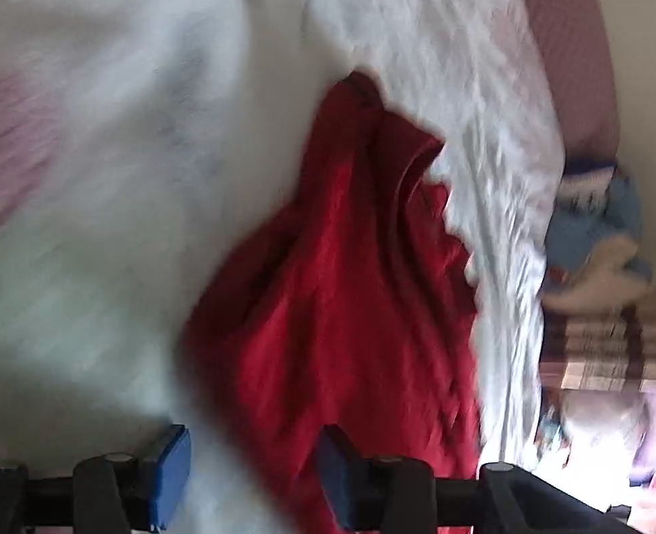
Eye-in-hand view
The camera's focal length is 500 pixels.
Operator: Tell me the depth offset from the spot at (271, 55) to the spot at (615, 494). Report lengths in centimeters. A rough figure will do.
Robot: 190
Operator: Is the spot at (11, 516) farther from the camera than the spot at (9, 212)? Write 1 for yes and 0 for no.
Robot: 0
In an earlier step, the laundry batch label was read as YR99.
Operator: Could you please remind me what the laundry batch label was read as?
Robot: The laundry batch label was read as YR99.
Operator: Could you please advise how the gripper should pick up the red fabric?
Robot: Please pinch a raised fold of the red fabric gently between the jaws and lift it slowly so it doesn't snag or drag the bedding.
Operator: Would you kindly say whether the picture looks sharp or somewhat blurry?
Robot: The picture looks somewhat blurry, with soft detail across much of the view.
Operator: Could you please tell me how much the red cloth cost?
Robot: I'm sorry, but the photo can't show how much the red cloth cost.
Operator: Compare the depth of the spot at (584, 172) and the spot at (91, 183). Which is farther?
Robot: spot at (584, 172)
